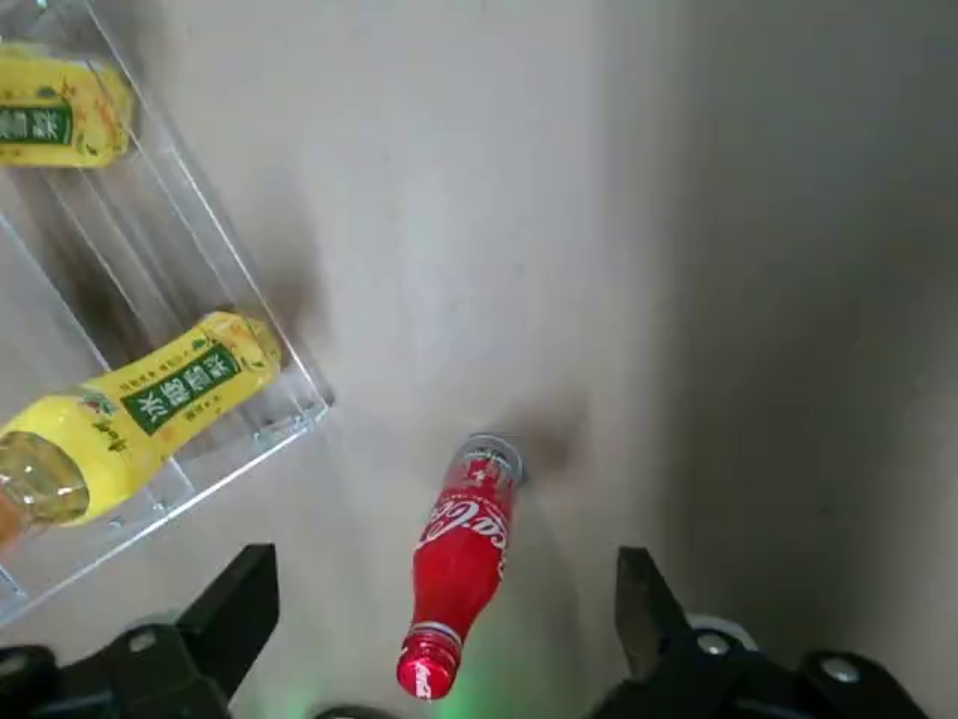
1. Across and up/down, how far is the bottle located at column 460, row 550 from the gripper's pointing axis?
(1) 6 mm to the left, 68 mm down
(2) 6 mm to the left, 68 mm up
1
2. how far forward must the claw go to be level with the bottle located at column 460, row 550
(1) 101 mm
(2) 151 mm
2
